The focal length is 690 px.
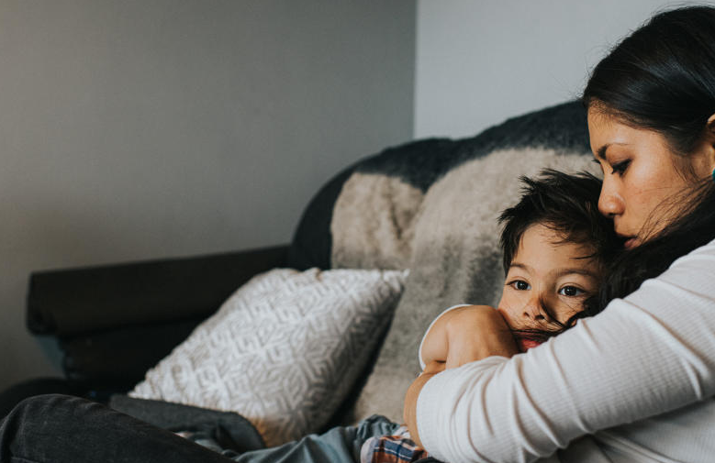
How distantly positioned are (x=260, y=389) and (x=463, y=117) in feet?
3.73

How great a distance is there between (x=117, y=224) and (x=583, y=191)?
1.54 meters

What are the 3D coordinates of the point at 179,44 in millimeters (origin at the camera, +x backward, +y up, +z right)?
(-2117, 577, -548)

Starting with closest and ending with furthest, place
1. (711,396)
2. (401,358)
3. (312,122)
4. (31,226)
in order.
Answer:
1. (711,396)
2. (401,358)
3. (31,226)
4. (312,122)

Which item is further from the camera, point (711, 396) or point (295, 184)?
point (295, 184)

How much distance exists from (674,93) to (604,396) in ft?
1.18

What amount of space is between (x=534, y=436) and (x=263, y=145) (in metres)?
1.80

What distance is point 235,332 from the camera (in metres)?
1.63

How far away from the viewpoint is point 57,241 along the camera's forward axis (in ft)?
6.62

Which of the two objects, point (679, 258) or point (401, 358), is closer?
point (679, 258)

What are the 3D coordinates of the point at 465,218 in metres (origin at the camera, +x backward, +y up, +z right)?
(-1.40, 0.03, 0.22)

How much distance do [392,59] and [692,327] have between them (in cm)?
201

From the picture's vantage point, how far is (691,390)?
59cm

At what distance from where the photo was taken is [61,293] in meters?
1.79

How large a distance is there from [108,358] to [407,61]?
1.44m

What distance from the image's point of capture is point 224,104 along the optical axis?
220 centimetres

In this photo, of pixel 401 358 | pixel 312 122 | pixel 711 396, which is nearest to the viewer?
pixel 711 396

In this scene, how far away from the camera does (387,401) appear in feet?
4.63

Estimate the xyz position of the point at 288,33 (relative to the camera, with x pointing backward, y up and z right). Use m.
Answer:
(-2.27, 0.66, -0.23)

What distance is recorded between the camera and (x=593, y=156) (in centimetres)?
116

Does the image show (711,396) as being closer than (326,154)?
Yes

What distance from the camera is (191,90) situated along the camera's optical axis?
2.15 m

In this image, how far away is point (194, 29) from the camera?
6.99ft
